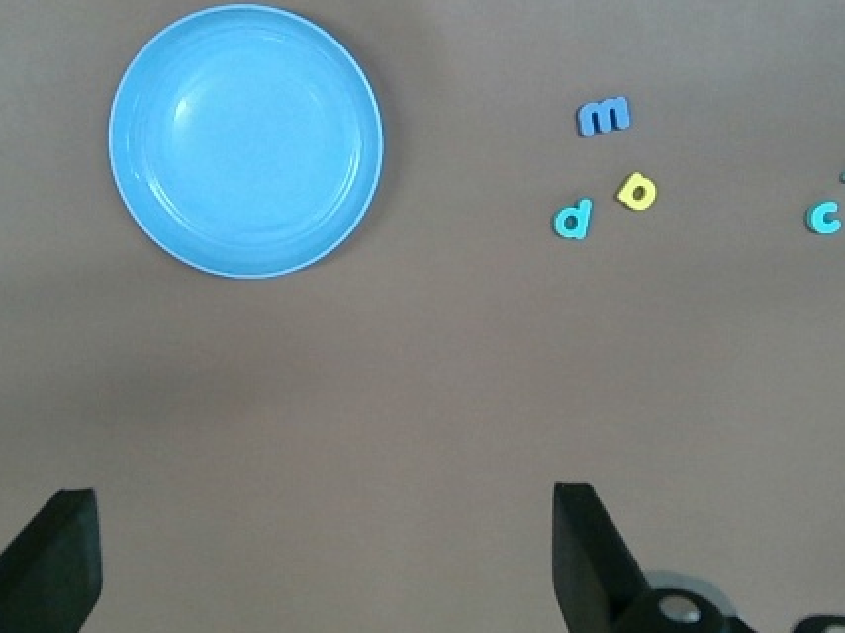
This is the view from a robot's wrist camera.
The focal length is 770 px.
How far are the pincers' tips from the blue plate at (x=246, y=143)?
16.9 in
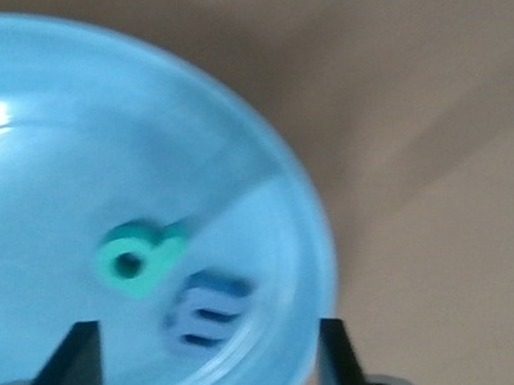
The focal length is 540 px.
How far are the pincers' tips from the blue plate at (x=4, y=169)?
3.4 in
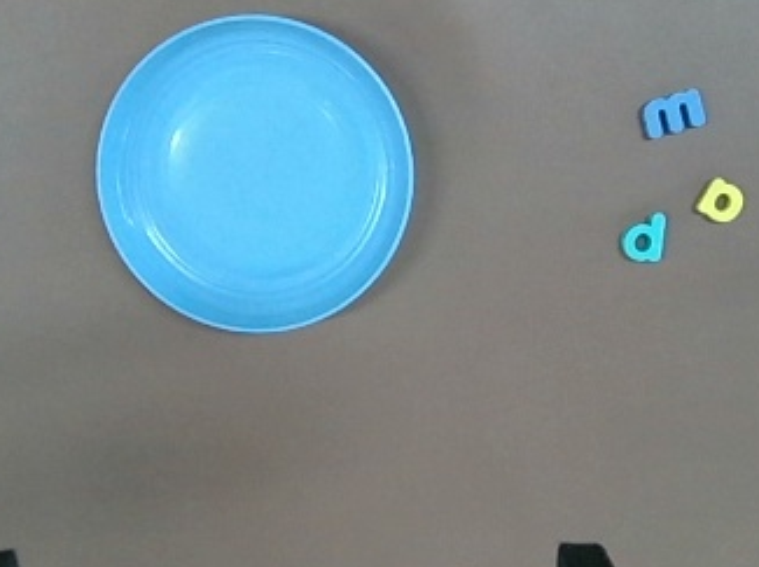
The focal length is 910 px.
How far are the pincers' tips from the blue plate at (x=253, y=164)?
16.8 in
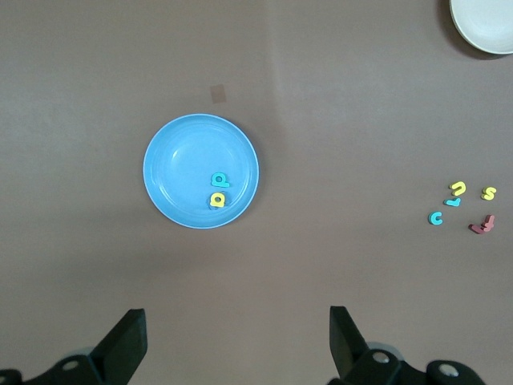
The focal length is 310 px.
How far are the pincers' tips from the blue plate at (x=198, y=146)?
16.4 in
